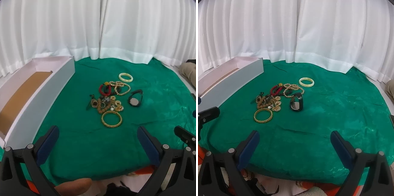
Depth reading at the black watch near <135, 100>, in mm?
364 mm

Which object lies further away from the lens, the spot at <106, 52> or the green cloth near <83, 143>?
the spot at <106, 52>

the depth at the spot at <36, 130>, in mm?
252 mm

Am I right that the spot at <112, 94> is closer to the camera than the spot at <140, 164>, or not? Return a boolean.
false

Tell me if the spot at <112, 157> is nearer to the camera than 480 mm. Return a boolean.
true

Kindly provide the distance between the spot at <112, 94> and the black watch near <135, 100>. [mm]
99 mm

